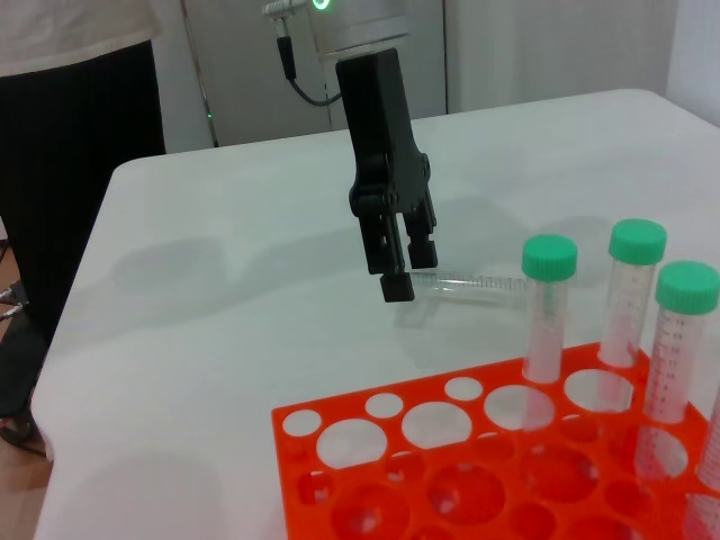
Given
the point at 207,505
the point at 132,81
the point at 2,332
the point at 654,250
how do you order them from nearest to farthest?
the point at 654,250 → the point at 207,505 → the point at 132,81 → the point at 2,332

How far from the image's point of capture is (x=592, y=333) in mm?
433

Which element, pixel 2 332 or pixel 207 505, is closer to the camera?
pixel 207 505

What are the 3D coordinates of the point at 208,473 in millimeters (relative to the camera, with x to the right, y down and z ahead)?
(-82, 104, 354)

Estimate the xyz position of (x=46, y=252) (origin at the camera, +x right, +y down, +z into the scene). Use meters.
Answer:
(-0.558, -0.034, 1.197)

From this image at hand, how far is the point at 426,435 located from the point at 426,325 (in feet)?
0.325

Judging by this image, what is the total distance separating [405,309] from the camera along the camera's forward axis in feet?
1.529

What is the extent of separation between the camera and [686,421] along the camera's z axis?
0.274 metres

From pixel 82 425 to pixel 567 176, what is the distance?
45.5 centimetres

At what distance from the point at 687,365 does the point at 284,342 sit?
253mm

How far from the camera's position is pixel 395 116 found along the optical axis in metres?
0.387

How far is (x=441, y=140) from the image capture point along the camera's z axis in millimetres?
723

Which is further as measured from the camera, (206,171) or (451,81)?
(451,81)

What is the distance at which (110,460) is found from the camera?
36.6cm

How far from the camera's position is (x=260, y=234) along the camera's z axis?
0.569 meters

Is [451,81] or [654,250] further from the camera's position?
[451,81]

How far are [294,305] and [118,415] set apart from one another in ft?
0.451

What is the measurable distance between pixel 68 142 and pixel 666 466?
41.16 inches

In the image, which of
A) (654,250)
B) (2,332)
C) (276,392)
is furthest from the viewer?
(2,332)

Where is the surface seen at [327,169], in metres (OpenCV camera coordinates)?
(-0.039, -0.102, 0.677)

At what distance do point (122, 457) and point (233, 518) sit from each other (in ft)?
0.260

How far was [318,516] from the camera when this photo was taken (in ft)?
0.828

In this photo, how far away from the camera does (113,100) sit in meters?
1.120
